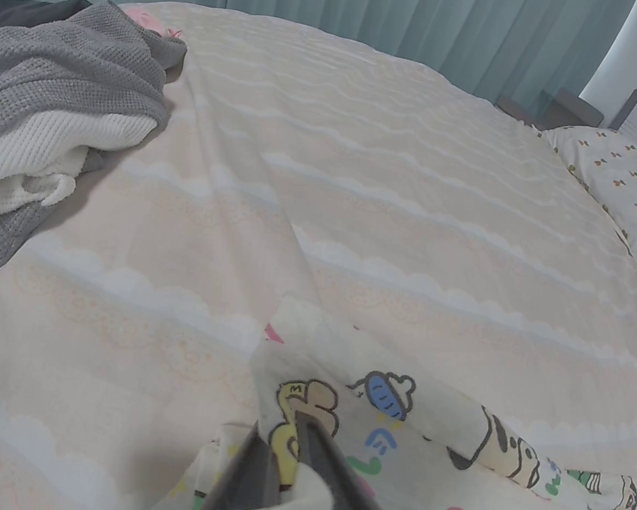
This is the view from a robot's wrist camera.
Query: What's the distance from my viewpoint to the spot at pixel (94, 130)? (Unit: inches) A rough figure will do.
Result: 5 inches
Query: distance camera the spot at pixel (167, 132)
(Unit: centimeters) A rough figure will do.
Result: 18 centimeters
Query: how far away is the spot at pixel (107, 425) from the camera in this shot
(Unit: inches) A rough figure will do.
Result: 3 inches
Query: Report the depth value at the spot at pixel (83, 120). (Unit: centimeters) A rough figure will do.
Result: 12 centimeters
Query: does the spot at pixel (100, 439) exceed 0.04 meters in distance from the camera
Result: yes
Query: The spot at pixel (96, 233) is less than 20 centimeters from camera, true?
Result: yes
